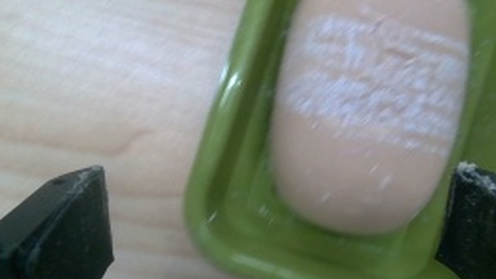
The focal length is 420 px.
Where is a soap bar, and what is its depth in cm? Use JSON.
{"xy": [376, 62], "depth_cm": 11.5}
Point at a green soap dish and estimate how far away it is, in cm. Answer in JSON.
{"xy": [376, 276], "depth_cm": 13.4}
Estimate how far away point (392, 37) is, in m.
0.115
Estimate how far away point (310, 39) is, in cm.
11.8
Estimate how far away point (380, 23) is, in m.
0.115
